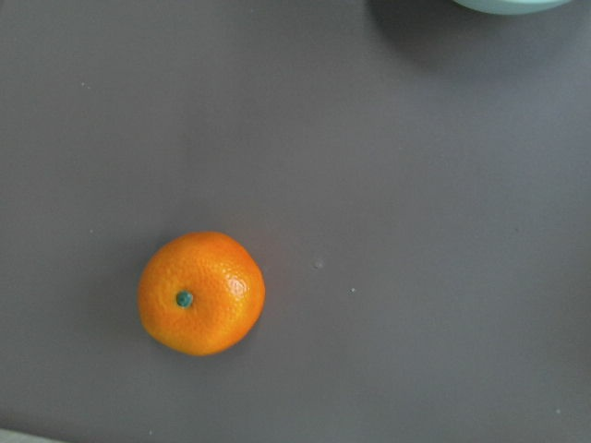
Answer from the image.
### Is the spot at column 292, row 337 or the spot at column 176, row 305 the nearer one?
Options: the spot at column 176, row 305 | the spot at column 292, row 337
the spot at column 176, row 305

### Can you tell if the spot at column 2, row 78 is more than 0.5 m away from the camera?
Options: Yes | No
No

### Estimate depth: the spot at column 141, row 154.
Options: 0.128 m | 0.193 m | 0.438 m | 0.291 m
0.291 m

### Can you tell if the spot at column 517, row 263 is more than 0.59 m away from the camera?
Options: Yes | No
No

